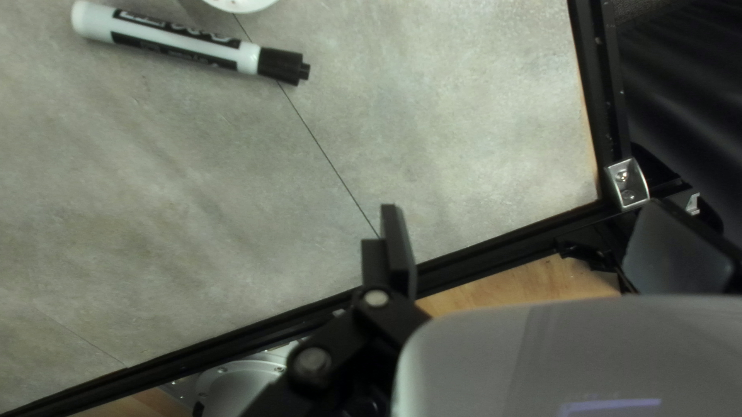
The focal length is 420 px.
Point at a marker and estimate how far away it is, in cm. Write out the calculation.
Pixel: (186, 43)
Opposite edges: (186, 59), (193, 29)
Span in pixels = sqrt((193 - 186)^2 + (59 - 29)^2) = 31 px
Real span ≈ 1.5 cm
Distance from the camera = focal length * real span / span in pixels = 420 * 1.5 / 31 = 20.3 cm
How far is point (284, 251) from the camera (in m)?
0.314
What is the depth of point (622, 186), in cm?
28.4
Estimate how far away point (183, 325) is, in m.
0.360
